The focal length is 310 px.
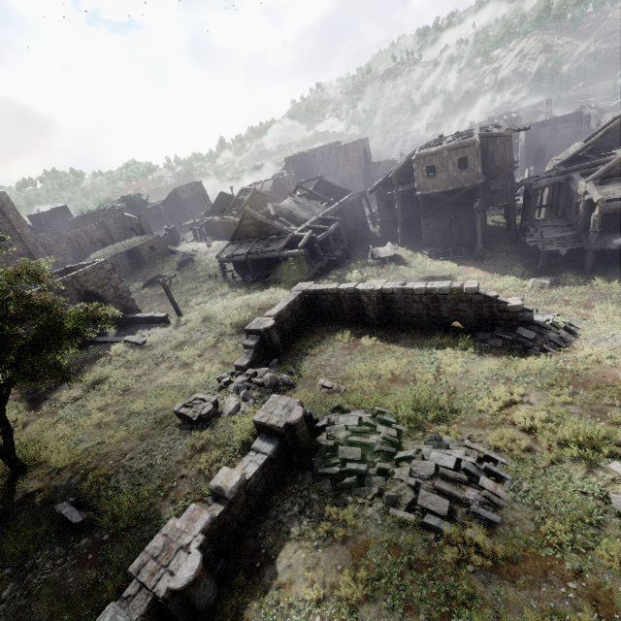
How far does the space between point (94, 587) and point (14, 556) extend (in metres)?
3.37

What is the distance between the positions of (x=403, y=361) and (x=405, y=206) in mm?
22428

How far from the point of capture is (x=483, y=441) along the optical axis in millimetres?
9750

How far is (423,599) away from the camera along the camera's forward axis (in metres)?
6.32

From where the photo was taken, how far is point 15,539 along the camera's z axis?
9.32m

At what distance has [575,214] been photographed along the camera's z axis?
21281 millimetres

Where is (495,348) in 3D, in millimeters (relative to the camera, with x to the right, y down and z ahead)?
(8562, 1775, 14383)

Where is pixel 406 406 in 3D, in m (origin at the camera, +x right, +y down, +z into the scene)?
(3.55, 3.55, 11.54)

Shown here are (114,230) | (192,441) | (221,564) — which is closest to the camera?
(221,564)

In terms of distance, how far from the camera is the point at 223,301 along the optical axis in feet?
82.9

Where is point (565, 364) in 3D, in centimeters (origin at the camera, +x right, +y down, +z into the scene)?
(1013, 214, 1235)

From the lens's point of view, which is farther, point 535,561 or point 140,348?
point 140,348

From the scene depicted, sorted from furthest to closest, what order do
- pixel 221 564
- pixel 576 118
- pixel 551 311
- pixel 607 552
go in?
1. pixel 576 118
2. pixel 551 311
3. pixel 221 564
4. pixel 607 552

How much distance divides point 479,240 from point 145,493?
26.5m

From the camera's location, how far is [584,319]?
1509cm

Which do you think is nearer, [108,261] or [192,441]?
[192,441]

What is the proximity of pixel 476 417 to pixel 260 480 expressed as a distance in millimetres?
7575

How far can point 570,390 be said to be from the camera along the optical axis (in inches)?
431

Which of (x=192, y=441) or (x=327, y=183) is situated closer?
(x=192, y=441)

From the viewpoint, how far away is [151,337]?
831 inches

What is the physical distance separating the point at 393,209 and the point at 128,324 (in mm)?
27364

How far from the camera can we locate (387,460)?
9836 millimetres

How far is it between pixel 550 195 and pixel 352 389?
29176 mm
